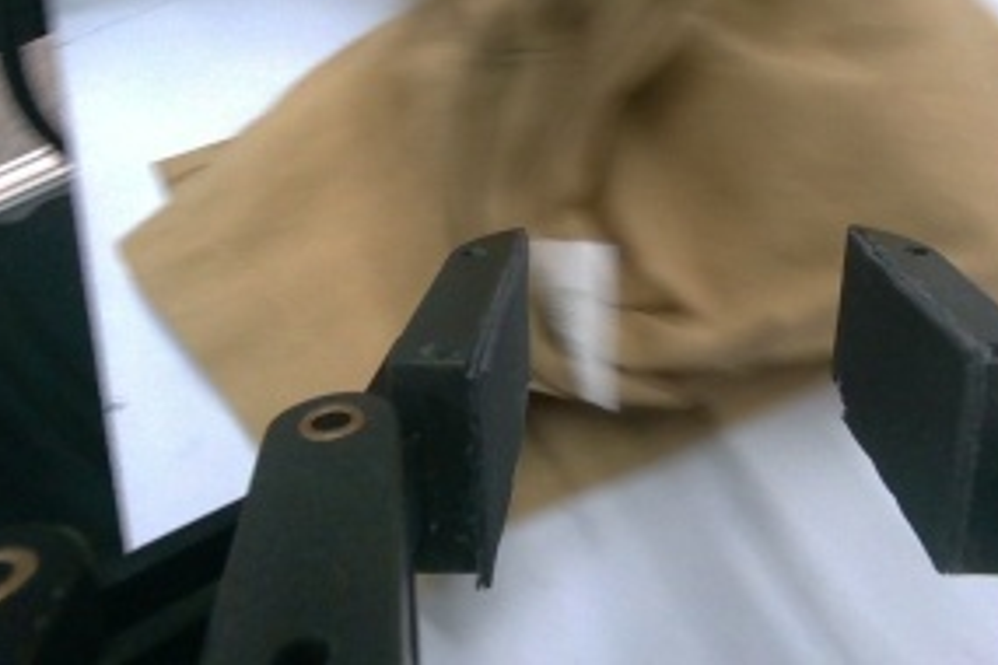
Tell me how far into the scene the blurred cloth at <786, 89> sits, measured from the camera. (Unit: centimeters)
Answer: The blurred cloth at <786, 89> lies at roughly 15.9 cm from the camera.
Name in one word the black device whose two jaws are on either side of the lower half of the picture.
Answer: gripper
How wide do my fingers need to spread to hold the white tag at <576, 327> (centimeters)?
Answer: To fit around the white tag at <576, 327>, the fingers should spread 1.3 cm.
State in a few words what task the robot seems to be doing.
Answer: handling a piece of clothing
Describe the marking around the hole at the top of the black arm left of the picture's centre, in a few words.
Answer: a copper-coloured ring
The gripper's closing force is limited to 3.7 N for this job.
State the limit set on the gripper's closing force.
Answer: 3.7 N
